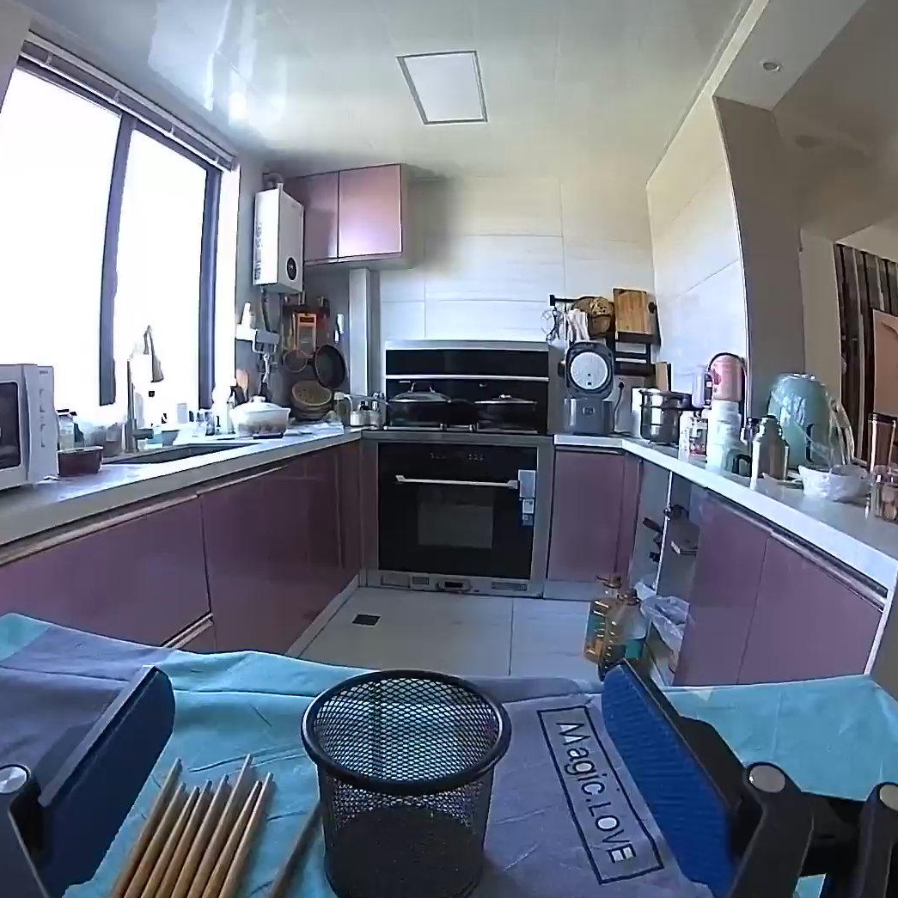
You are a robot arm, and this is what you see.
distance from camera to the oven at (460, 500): 241.4 centimetres.
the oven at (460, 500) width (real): 80.8 centimetres.
